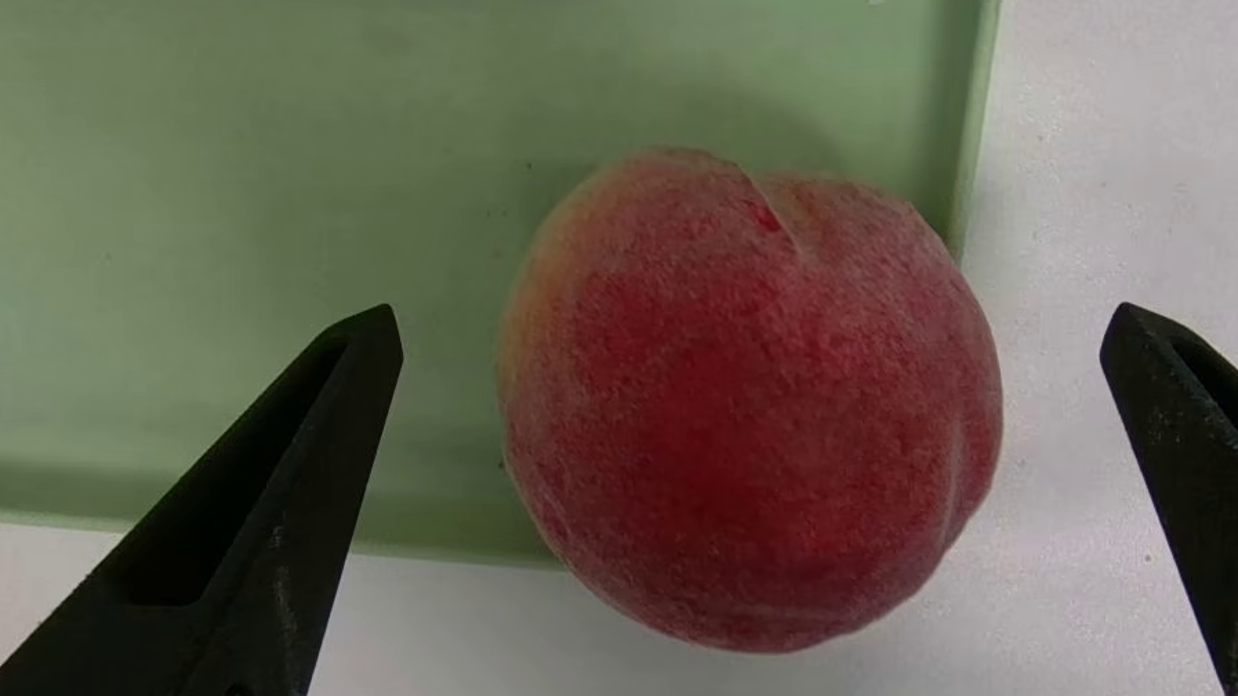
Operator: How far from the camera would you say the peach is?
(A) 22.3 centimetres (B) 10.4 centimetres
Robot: B
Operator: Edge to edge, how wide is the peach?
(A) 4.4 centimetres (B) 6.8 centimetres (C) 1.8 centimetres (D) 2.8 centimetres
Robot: B
